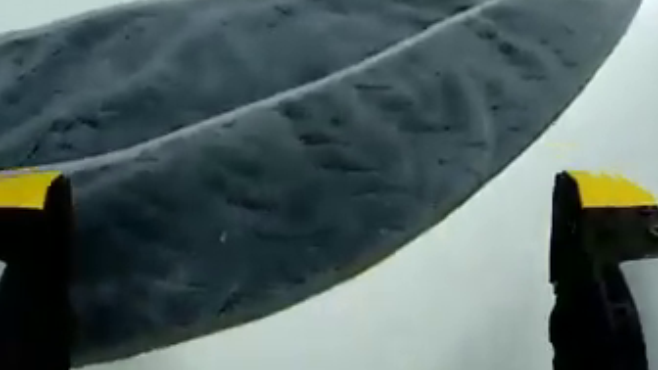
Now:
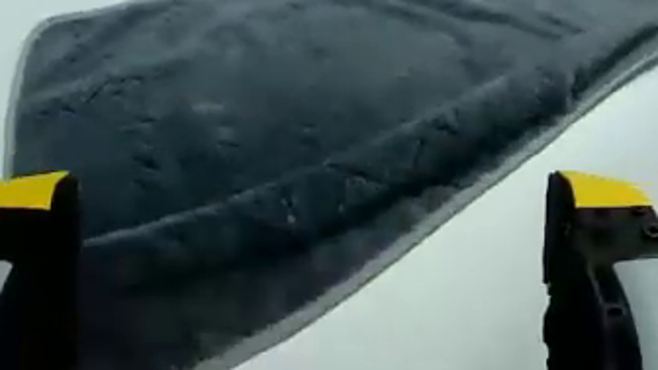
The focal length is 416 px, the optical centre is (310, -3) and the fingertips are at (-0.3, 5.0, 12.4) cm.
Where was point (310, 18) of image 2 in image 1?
[302, 27]
